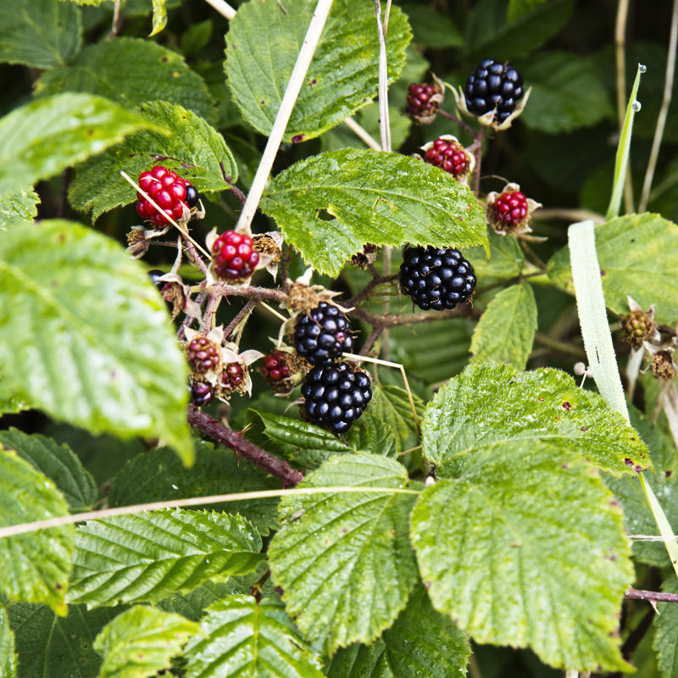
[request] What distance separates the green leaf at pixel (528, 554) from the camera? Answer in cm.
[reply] I'd estimate 20.3 cm.
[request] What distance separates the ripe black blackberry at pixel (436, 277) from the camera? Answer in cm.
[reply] I'd estimate 24.6 cm.
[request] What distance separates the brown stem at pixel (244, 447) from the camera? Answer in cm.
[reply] I'd estimate 23.8 cm.
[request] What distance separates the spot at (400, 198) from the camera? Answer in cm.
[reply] I'd estimate 24.8 cm.
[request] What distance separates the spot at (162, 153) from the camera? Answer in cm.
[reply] I'd estimate 26.1 cm.
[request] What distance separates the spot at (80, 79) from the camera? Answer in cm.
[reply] I'd estimate 31.2 cm.
